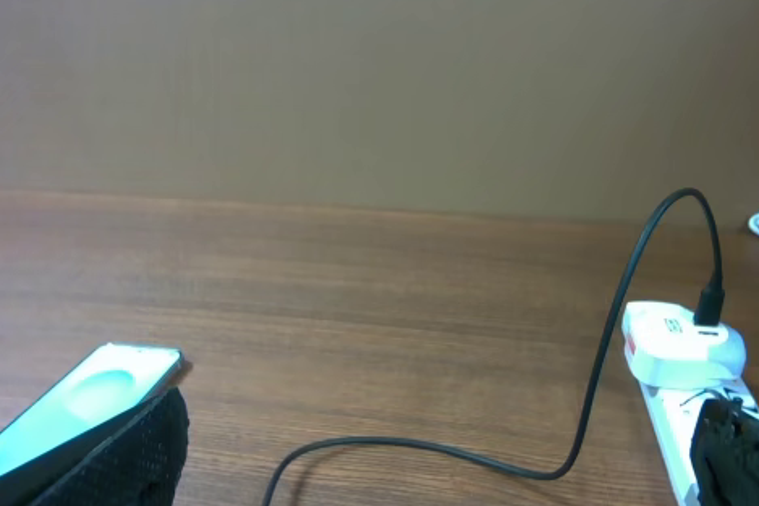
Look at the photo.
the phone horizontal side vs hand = left
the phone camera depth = 364 mm
